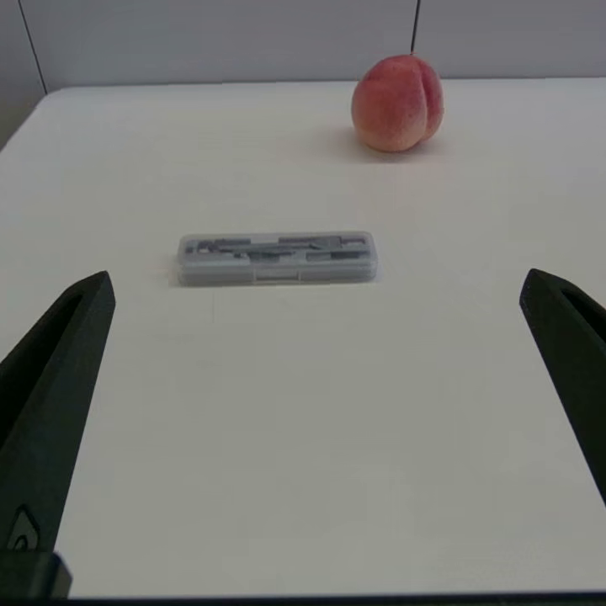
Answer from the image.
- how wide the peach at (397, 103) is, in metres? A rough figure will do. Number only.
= 0.07
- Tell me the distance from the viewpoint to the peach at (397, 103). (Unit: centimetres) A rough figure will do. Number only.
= 43
